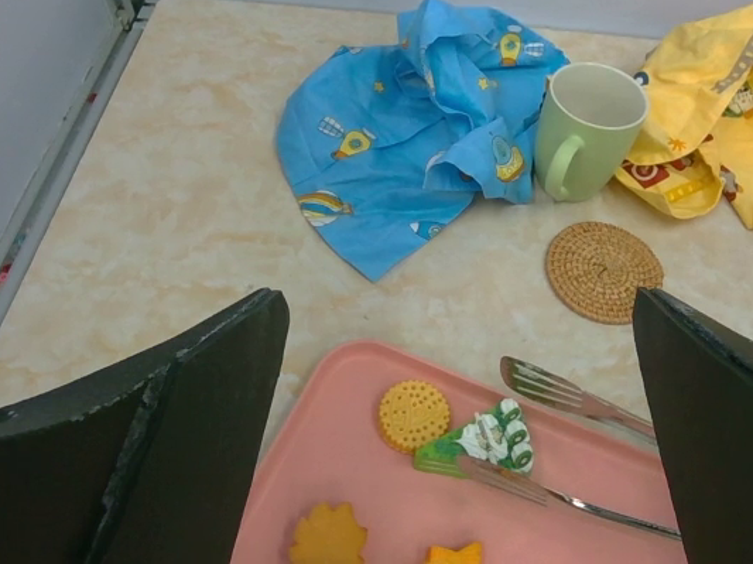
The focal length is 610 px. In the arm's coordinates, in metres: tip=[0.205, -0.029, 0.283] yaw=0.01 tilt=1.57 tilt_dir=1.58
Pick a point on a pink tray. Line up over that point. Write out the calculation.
Pink tray: at (329, 464)
Spot straight below the gripper: (401, 552)
Error right in the picture ≈ -0.048 m
Error up in the picture ≈ 0.048 m
Picture right, in the arm's axes = (cos(yaw), sin(yaw)) = (cos(0.01), sin(0.01)) = (1.000, 0.010)
Picture up, in the arm's axes = (-sin(yaw), cos(yaw)) = (-0.010, 1.000)
Move = error right × picture right + error up × picture up = -0.048 × (1.000, 0.010) + 0.048 × (-0.010, 1.000) = (-0.048, 0.048) m
Target = tip + move = (0.205, -0.029) + (-0.048, 0.048) = (0.157, 0.019) m
Length of the move = √((-0.048)² + 0.048²) = 0.068 m
Already lined up (within 0.02 m)? 0.068 ≥ 0.02, so no
